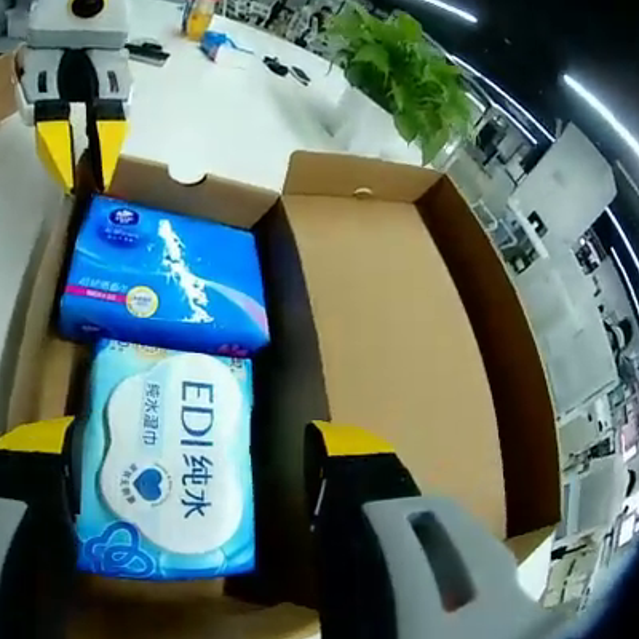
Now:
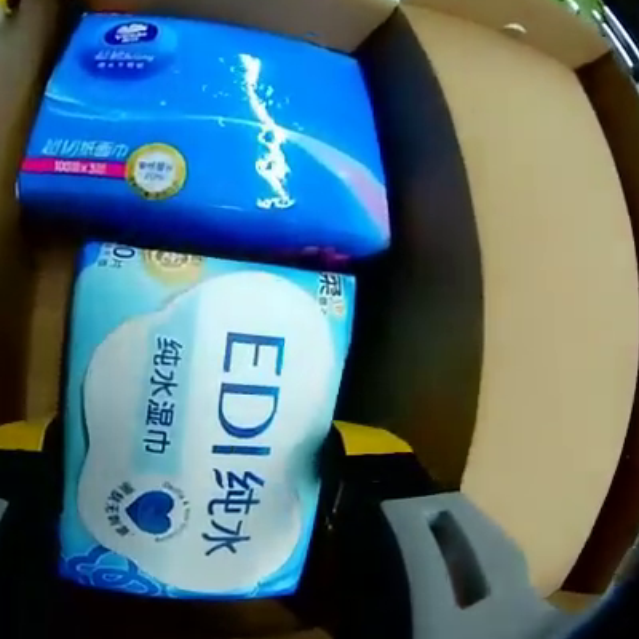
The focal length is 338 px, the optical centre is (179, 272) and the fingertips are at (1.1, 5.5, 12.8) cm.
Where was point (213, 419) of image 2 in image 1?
[179, 425]
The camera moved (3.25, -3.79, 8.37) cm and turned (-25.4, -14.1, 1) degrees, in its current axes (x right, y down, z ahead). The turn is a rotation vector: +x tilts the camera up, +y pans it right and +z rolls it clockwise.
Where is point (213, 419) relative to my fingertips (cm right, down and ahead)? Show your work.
In image 1: (179, 425)
Lens distortion: small
Corrected for the turn = (179, 425) rotated by (25.4, 14.1, -1) degrees = (263, 266)
Disparity in y = 266 − 419 = -153 px
Pixels from centre = 266 − 272 = -6 px
Depth = (focal length × move down − pixels from centre × move ahead) / disparity = (338 × (-3.79) − (-6) × 8.37) / (-153) = (-1281.02 − (-50.22)) / (-153) = -1230.8 / (-153) = 8.0 cm
Right of the camera ≈ 0.9 cm
Down from the camera ≈ 3.8 cm
Offset = (right, down, depth) − fingertips = (0.9, 3.8, 8.0) − (1.1, 5.5, 12.8) = (-0.2, -1.7, -4.8) cm
Between the fingers? maybe
